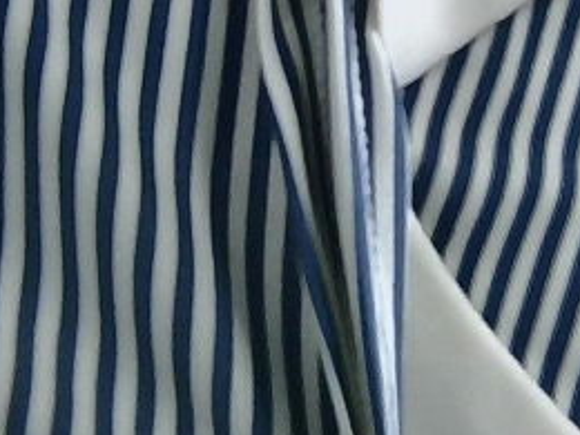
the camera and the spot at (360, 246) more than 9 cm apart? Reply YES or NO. YES
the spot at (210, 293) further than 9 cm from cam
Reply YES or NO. YES
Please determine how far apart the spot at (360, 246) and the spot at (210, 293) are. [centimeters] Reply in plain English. Close to 2.7 cm.
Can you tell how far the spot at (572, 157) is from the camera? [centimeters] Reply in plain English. It's 17.9 cm away.
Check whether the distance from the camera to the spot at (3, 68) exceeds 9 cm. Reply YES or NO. YES
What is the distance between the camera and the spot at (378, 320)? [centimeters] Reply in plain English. That's 15.9 cm.
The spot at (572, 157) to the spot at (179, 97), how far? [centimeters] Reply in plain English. Somewhere around 6.9 cm.
